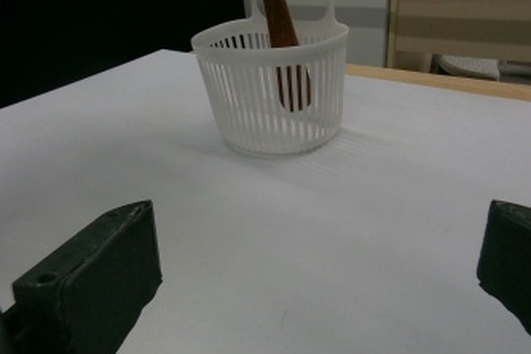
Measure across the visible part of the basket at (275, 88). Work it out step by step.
Actual size ≈ 12.3 cm
Opposite edges: (202, 76), (344, 79)
Apparent size = √((344 − 202)² + (79 − 76)²) = 142 px
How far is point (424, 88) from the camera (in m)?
0.40
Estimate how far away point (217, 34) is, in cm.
33.7
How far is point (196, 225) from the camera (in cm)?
25.2
